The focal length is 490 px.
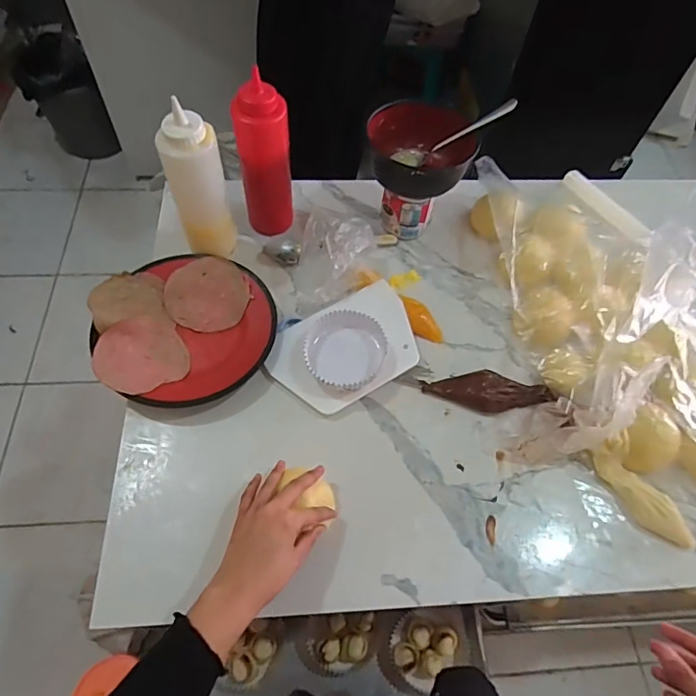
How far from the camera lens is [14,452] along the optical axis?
1400mm

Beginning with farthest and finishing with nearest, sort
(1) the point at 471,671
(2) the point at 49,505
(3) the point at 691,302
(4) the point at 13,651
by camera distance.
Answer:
(2) the point at 49,505 → (4) the point at 13,651 → (3) the point at 691,302 → (1) the point at 471,671

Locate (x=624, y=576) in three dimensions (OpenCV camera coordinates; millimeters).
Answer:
(283, 234, 504)

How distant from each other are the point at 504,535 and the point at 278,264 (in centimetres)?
44.7

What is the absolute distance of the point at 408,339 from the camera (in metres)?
0.61

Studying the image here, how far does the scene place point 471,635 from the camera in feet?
2.14

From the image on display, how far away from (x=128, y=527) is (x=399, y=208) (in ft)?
1.67

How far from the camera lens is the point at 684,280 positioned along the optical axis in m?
0.52

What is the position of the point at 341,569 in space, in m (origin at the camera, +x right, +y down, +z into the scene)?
(-0.006, 0.227, 0.504)

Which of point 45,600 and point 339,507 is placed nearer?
point 339,507

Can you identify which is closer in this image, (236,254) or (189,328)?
(189,328)

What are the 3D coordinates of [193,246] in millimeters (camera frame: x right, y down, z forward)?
(-203, -134, 647)

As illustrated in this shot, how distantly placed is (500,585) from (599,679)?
93.5 cm

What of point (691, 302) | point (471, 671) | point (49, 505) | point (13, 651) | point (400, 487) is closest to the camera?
point (471, 671)

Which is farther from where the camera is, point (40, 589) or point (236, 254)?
point (40, 589)

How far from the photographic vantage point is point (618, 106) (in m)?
1.40

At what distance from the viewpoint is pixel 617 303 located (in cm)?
54.1

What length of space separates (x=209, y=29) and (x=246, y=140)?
1.03 m

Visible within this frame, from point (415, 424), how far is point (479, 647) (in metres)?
0.32

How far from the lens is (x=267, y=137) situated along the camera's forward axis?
1.937 feet

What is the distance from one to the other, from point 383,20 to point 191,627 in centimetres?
127.0

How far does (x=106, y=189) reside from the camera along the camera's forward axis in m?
1.86

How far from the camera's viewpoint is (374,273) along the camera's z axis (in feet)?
2.17
